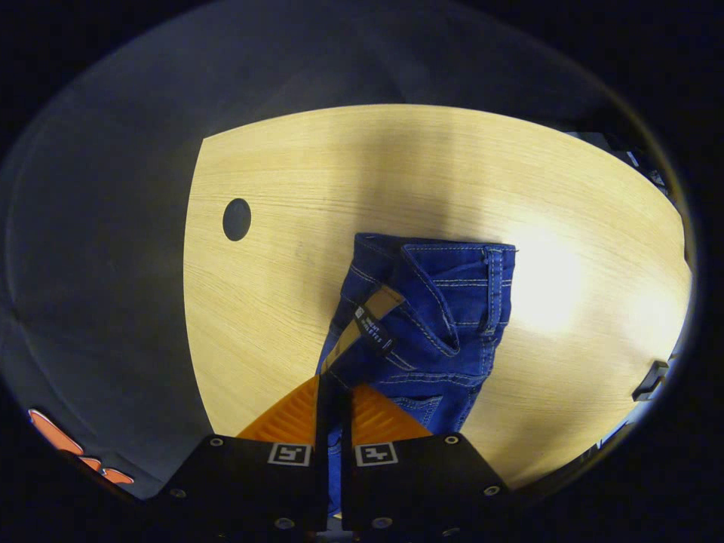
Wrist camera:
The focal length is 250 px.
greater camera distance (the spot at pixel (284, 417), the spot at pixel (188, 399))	The spot at pixel (188, 399)
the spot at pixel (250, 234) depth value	24.2 centimetres
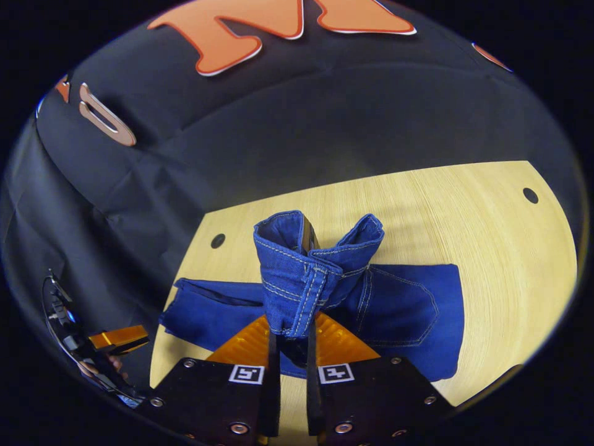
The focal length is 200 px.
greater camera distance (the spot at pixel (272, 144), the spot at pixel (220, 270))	The spot at pixel (220, 270)
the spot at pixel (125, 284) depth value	57.4 centimetres
